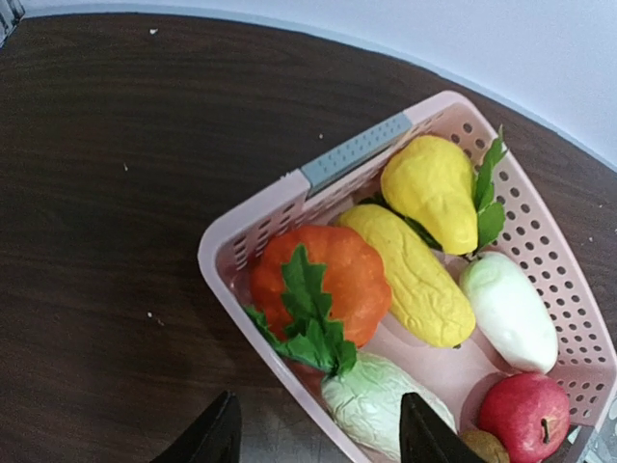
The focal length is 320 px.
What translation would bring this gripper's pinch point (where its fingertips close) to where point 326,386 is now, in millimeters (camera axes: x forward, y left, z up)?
(56, -4, -18)

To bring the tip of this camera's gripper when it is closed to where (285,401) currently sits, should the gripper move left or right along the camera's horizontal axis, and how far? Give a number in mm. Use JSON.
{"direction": "left", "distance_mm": 22}

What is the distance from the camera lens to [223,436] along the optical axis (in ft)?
0.248

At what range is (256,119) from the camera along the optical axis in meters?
0.250

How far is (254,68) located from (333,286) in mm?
217

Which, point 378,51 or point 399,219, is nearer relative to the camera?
point 399,219

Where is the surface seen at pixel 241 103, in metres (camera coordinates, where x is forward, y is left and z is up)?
(0.250, 0.063, 0.115)

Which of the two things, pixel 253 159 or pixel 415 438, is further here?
pixel 253 159

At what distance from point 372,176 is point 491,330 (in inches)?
5.88

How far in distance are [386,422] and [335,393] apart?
0.033m

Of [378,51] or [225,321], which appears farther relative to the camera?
[378,51]

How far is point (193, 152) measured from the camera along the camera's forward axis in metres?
0.229

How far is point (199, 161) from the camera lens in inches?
8.99

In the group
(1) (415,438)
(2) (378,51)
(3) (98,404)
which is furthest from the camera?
(2) (378,51)

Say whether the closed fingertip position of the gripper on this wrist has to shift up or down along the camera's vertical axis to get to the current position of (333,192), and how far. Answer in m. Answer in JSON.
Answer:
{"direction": "up", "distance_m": 0.082}

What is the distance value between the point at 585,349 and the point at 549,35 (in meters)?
0.341

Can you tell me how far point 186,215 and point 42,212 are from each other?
0.395 feet

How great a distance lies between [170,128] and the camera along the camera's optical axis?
22.9cm

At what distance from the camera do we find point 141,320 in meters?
0.189

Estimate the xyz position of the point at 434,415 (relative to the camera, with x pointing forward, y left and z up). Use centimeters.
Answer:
(7.5, -3.2, -4.7)

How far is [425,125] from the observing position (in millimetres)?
202

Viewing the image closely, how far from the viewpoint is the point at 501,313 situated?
0.682 ft

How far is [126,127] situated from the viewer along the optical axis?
220 millimetres

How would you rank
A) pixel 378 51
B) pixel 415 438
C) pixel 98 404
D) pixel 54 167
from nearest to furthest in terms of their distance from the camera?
pixel 415 438 → pixel 98 404 → pixel 54 167 → pixel 378 51

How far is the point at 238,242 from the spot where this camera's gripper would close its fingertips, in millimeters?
86

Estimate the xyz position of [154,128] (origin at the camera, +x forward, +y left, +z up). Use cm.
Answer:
(22.6, 12.9, 8.9)

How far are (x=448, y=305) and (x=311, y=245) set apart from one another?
0.099m
